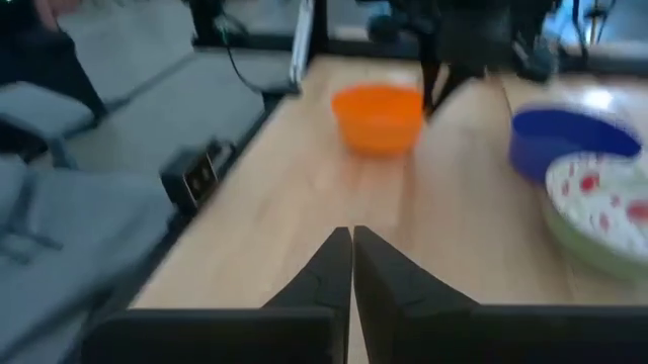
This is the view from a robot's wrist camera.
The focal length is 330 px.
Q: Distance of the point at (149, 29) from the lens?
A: approx. 3452 millimeters
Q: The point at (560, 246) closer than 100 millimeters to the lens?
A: nope
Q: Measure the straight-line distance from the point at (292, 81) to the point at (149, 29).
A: approx. 3695 millimeters
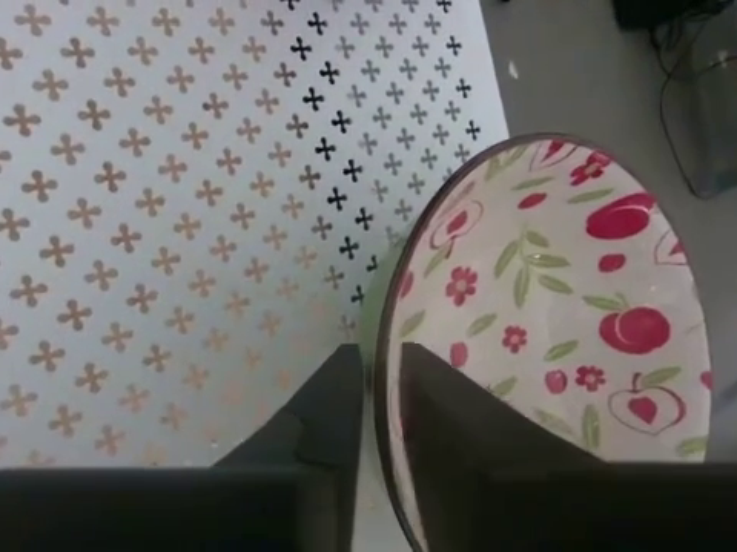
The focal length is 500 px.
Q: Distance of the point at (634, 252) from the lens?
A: approx. 156 millimeters
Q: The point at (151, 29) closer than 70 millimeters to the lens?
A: nope
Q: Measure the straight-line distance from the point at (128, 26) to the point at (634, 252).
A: approx. 158 millimeters
